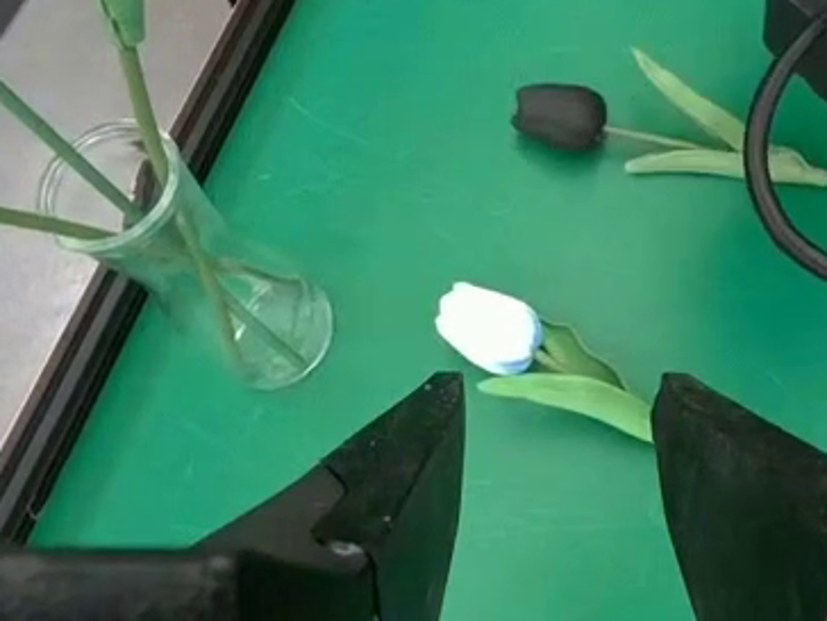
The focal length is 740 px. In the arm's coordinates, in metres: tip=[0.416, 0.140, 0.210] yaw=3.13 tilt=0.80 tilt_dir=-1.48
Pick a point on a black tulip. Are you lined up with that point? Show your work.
Black tulip: pixel (560, 117)
Going straight down, the gripper lands at: (582, 550)
Error right in the image ≈ 0.000 m
Error up in the image ≈ 0.204 m
Image right, in the arm's axes = (cos(yaw), sin(yaw)) = (cos(3.13), sin(3.13)) = (-1.000, 0.012)
Image up, in the arm's axes = (-sin(yaw), cos(yaw)) = (-0.012, -1.000)
Move = error right * image right + error up * image up = 0.000 * (-1.000, 0.012) + 0.204 * (-0.012, -1.000) = (-0.002, -0.204) m
Target = tip + move = (0.416, 0.140) + (-0.002, -0.204) = (0.414, -0.064) m
Distance to move = sqrt((-0.002)^2 + (-0.204)^2) = 0.204 m
Lined up (within 0.02 m)? 0.204 >= 0.02, so no
